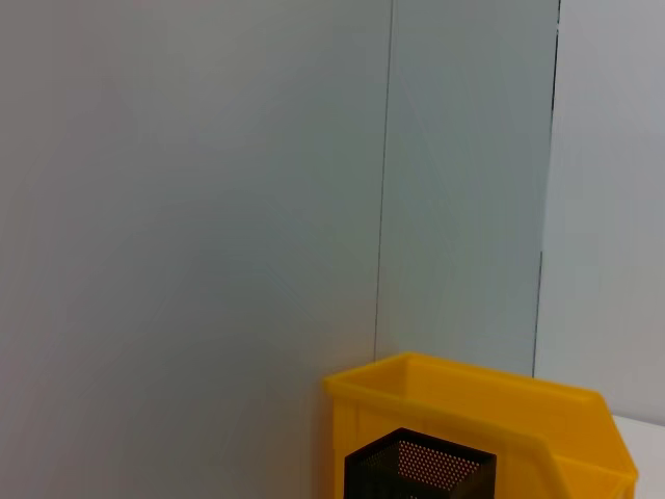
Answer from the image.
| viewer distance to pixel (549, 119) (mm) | 890 |
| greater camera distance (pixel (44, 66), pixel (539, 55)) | pixel (539, 55) |
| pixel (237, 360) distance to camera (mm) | 463 |
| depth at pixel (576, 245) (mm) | 882 |
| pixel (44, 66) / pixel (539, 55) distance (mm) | 691 |
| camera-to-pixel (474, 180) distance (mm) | 731 |
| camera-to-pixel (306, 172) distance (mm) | 504 |
